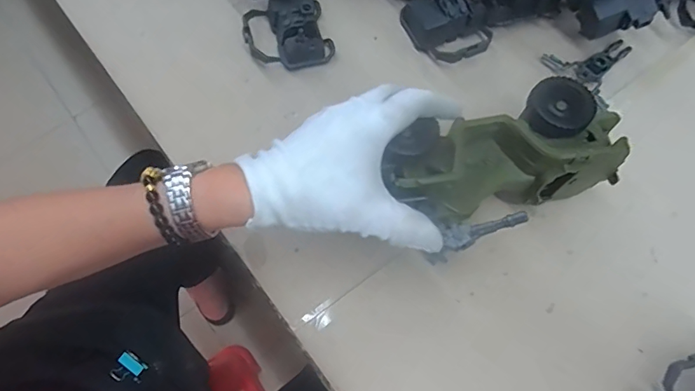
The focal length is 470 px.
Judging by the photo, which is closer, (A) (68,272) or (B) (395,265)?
(A) (68,272)

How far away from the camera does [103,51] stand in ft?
1.343

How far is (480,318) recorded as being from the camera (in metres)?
0.363

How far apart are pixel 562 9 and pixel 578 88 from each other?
0.154 m

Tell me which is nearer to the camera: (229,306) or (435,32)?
(435,32)

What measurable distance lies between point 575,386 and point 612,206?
15.0 cm

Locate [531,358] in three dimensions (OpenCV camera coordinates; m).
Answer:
(0.137, 0.123, 0.356)

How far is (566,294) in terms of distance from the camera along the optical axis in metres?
0.377

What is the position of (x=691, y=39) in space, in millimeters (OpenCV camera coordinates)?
(314, -142, 470)

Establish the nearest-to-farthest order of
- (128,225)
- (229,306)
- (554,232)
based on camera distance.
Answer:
(128,225), (554,232), (229,306)

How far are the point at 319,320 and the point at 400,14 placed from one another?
0.965ft

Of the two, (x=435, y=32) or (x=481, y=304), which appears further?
(x=435, y=32)

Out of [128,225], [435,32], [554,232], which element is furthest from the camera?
[435,32]

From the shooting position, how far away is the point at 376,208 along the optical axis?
0.291 m

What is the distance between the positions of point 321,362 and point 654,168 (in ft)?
1.073

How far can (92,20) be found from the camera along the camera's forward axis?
1.369ft

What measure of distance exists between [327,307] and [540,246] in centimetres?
17.8

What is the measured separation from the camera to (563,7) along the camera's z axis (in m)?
0.460

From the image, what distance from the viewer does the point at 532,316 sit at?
0.368 m

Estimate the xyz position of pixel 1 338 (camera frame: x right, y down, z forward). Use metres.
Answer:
(-0.256, 0.105, 0.320)

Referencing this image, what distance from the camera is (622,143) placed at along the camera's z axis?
33.9 cm

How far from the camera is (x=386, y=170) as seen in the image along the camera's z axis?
1.050 feet

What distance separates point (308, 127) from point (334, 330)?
155mm
